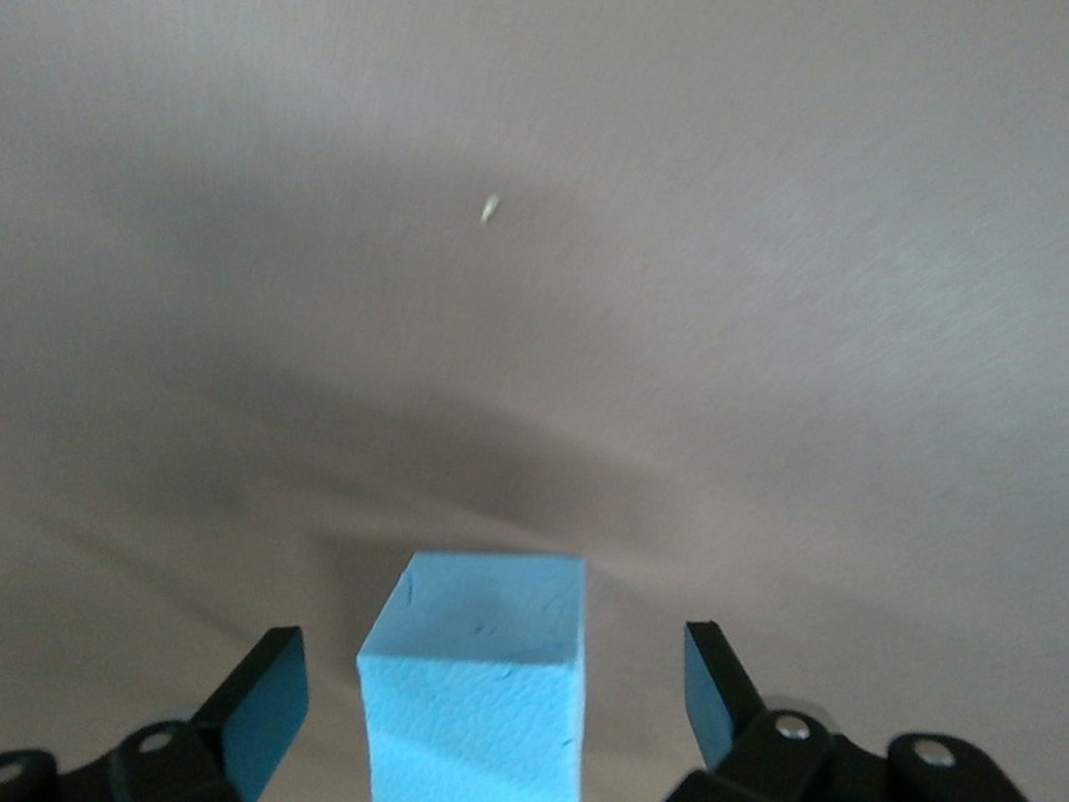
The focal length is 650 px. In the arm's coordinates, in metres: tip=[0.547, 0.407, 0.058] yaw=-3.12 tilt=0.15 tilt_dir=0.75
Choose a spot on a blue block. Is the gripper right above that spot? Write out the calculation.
Blue block: pixel (476, 679)
Spot straight below the gripper: (524, 543)
Gap right in the image ≈ -0.005 m
Gap up in the image ≈ -0.011 m
Image right, in the arm's axes = (cos(yaw), sin(yaw)) = (cos(-3.12), sin(-3.12)) = (-1.000, -0.022)
Image up, in the arm's axes = (-sin(yaw), cos(yaw)) = (0.022, -1.000)
Move = gap right × image right + gap up × image up = -0.005 × (-1.000, -0.022) + (-0.011) × (0.022, -1.000) = (0.005, 0.011) m
Target = tip + move = (0.547, 0.407) + (0.005, 0.011) = (0.552, 0.418) m
Length of the move = √(0.005² + 0.011²) = 0.012 m
Lined up (within 0.02 m)? 0.012 < 0.02, so yes
